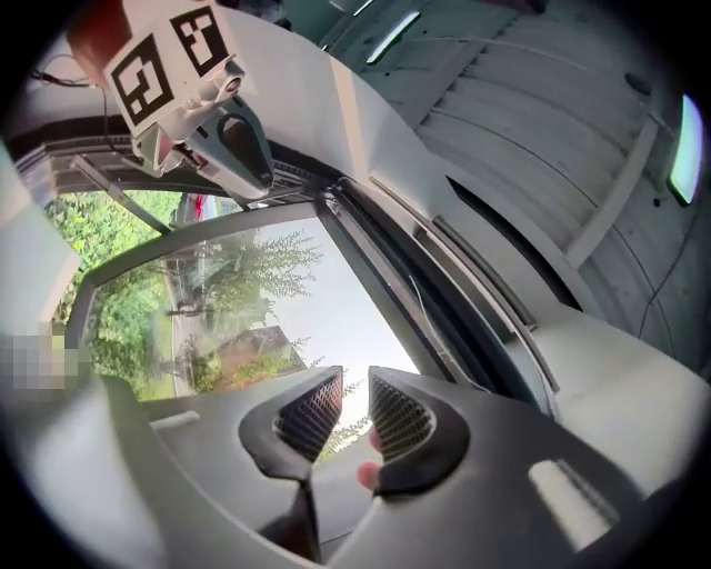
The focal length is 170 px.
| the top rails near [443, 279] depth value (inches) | 10.2 |
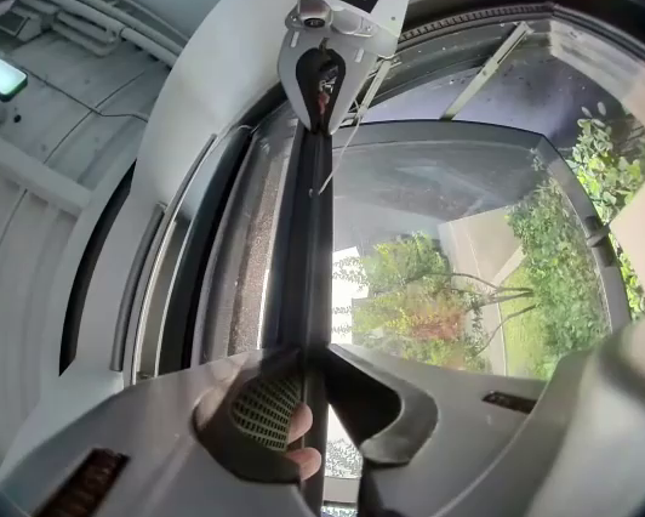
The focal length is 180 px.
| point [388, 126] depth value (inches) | 14.2 |
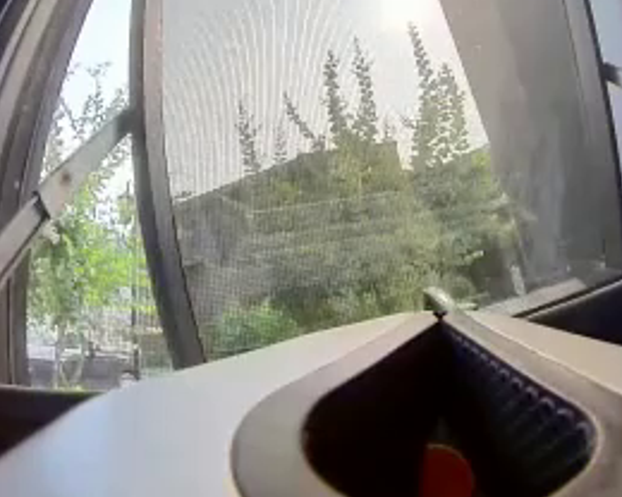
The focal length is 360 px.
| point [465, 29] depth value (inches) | 16.4 |
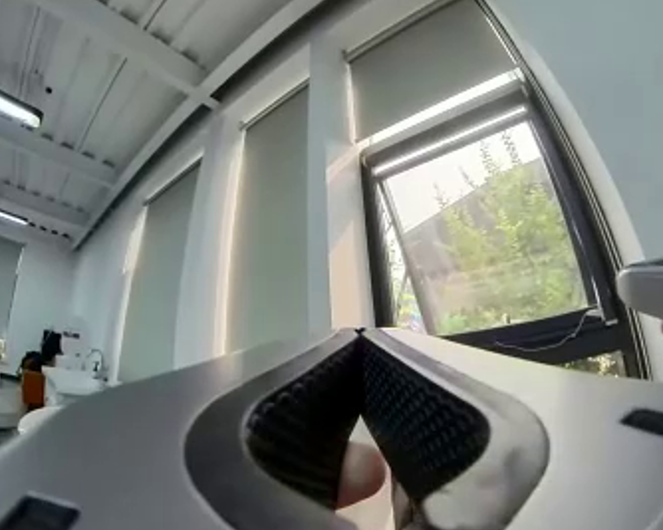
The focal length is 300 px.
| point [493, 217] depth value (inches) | 40.7 |
